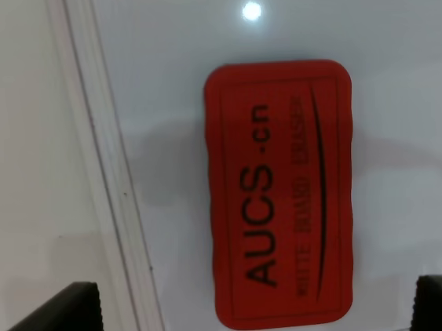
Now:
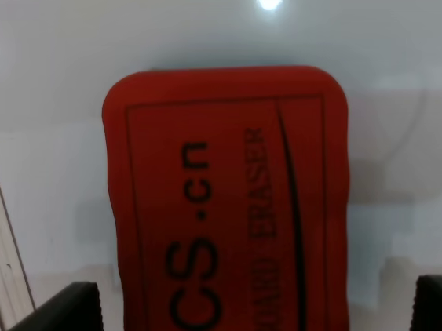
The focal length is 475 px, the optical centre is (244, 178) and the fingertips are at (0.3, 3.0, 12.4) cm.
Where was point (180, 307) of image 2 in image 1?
[248, 209]
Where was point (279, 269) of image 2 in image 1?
[310, 184]
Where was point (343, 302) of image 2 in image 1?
[349, 203]
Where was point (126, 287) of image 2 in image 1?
[213, 197]
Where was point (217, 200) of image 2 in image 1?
[273, 140]
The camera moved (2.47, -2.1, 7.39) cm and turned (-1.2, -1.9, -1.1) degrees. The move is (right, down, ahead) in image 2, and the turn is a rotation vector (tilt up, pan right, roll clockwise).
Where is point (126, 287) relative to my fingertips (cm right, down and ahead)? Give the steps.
Same point in image 1: (213, 197)
Lens distortion: small
Without the rotation = (213, 197) rotated by (1.2, 1.9, 1.1) degrees = (229, 187)
Shift in x = 229 - 126 = 103 px
Pixels from centre = 229 - 244 = -15 px
Depth = (focal length · move right - pixels from centre · move ahead) / shift = (475 · 2.47 - (-15) · 7.39) / 103 = (1173.25 - (-110.85)) / 103 = 1284.1 / 103 = 12.5 cm
Right of the camera = (x - centre x) · depth / focal length = (126 - 244) · 12.5 / 475 = -3.1 cm
Down from the camera = (y - centre y) · depth / focal length = (287 - 178) · 12.5 / 475 = 2.9 cm
Offset = (right, down, depth) - fingertips = (-3.1, 2.9, 12.5) - (0.3, 3.0, 12.4) = (-3.4, -0.1, 0.1) cm
Would closing now pinch that exact spot? maybe
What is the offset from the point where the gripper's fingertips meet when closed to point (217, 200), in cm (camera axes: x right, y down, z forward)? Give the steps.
Same point in image 1: (273, 140)
Lens distortion: small
Without the rotation = (273, 140) rotated by (1.2, 1.9, 1.1) degrees = (290, 131)
Shift in x = 290 - 217 = 73 px
Pixels from centre = 290 - 244 = 46 px
Depth = (focal length · move right - pixels from centre · move ahead) / shift = (475 · 2.47 - 46 · 7.39) / 73 = (1173.25 - 339.94) / 73 = 833.31 / 73 = 11.4 cm
Right of the camera = (x - centre x) · depth / focal length = (217 - 244) · 11.4 / 475 = -0.6 cm
Down from the camera = (y - centre y) · depth / focal length = (200 - 178) · 11.4 / 475 = 0.5 cm
Offset = (right, down, depth) - fingertips = (-0.6, 0.5, 11.4) - (0.3, 3.0, 12.4) = (-0.9, -2.5, -1.0) cm
Would closing now pinch that exact spot? no
